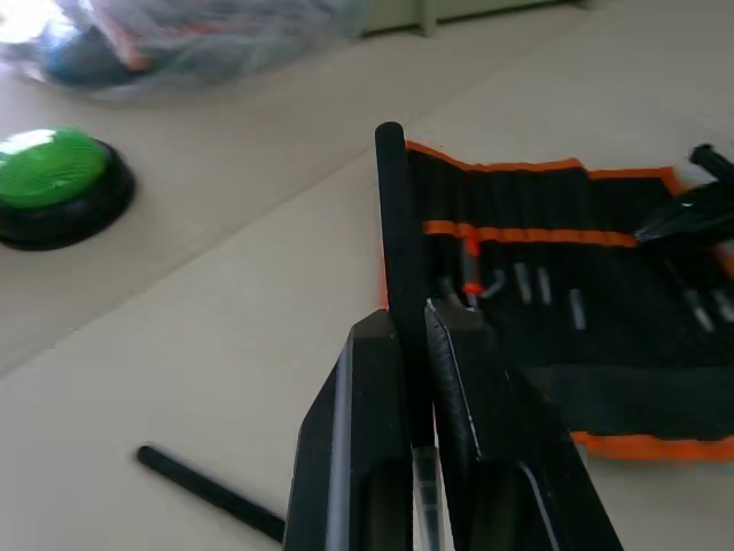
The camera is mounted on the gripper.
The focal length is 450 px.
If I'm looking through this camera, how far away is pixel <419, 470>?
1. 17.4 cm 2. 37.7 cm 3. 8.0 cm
3
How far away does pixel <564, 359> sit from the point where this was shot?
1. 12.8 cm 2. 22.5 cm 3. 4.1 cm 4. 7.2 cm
2
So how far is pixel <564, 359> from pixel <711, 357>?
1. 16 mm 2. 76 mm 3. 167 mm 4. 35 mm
2
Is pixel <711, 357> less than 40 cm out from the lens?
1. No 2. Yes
2
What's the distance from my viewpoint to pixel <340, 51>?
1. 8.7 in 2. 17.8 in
2
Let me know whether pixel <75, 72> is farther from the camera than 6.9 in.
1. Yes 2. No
1
